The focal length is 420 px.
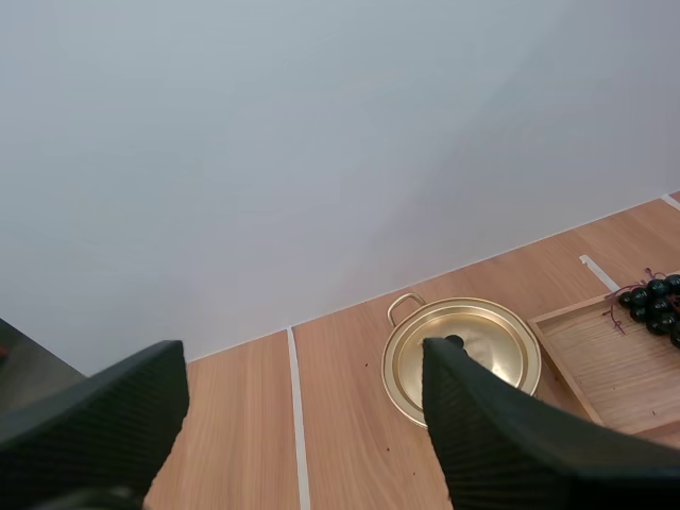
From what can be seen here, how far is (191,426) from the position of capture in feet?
1.899

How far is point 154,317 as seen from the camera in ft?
1.983

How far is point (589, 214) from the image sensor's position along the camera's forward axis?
2.042ft

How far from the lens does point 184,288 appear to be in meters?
0.581

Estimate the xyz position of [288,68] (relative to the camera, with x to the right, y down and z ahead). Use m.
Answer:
(-0.061, -0.191, 0.423)

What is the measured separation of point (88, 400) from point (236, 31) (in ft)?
1.316

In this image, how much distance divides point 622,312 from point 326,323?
0.397 m

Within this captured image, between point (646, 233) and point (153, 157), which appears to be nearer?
point (153, 157)

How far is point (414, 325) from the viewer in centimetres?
50.1

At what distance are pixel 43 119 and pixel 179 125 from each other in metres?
0.129

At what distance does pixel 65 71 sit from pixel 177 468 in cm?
48.1

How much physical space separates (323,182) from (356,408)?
28.8 cm

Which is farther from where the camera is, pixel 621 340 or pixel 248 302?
pixel 248 302

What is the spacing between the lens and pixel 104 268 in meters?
0.536

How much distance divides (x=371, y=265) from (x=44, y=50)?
44.3 centimetres

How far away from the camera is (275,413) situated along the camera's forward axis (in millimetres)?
553

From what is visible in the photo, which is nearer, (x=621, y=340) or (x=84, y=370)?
(x=621, y=340)

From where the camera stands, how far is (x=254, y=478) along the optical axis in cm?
49.4

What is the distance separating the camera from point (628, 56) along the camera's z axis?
0.479 metres

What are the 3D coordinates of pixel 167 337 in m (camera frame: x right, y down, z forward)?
(-0.278, 0.129, 0.635)

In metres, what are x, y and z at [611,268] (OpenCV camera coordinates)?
(0.360, 0.020, 0.559)
